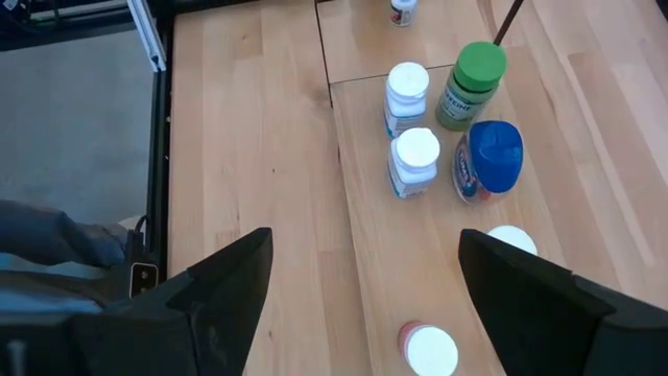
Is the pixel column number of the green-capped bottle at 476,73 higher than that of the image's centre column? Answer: Yes.
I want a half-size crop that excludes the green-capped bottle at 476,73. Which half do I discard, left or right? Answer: Right.
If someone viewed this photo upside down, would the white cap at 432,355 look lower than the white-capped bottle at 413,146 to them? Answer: No.
